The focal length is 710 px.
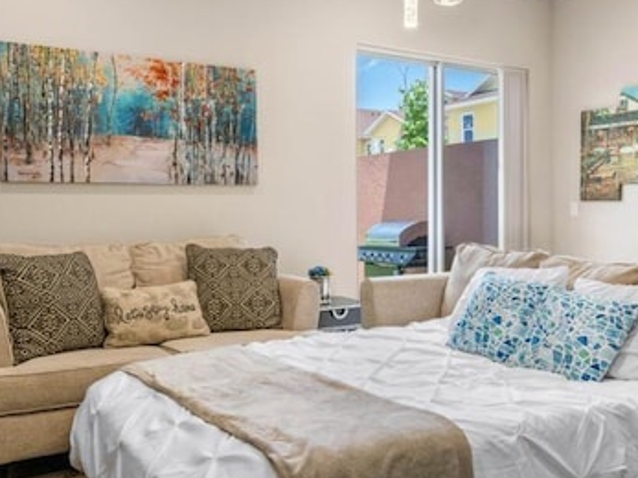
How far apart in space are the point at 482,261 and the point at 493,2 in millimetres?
2982

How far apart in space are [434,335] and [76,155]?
2193mm

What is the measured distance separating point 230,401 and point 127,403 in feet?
1.30

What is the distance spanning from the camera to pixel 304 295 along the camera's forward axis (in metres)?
3.86

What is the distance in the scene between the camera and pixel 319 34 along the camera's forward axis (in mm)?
4678

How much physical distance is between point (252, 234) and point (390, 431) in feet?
9.28

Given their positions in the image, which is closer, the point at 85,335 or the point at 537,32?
the point at 85,335

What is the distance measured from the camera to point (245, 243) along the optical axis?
4424 millimetres

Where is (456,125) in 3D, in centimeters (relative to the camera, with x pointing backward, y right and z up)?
(-567, 113, 93)

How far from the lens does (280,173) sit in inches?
180

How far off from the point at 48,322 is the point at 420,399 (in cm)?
192

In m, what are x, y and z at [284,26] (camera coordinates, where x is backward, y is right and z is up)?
(-4.54, -0.23, 1.38)

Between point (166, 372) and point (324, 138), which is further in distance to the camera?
point (324, 138)

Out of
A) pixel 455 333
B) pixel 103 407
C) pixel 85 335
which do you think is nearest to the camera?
pixel 103 407

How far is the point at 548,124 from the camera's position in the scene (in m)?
5.89

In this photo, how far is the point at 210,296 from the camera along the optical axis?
12.4ft

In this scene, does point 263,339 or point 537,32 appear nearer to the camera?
point 263,339

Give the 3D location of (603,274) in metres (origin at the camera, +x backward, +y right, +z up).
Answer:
(-2.76, 1.14, -0.14)

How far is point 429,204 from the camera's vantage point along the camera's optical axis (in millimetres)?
5575

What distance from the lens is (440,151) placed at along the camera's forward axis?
18.2ft

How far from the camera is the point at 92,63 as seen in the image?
3.92 meters

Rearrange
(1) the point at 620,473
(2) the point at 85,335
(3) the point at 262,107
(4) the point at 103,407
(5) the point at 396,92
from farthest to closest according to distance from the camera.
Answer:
(5) the point at 396,92 > (3) the point at 262,107 > (2) the point at 85,335 > (4) the point at 103,407 > (1) the point at 620,473

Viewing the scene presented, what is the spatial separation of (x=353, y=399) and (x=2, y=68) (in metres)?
2.74
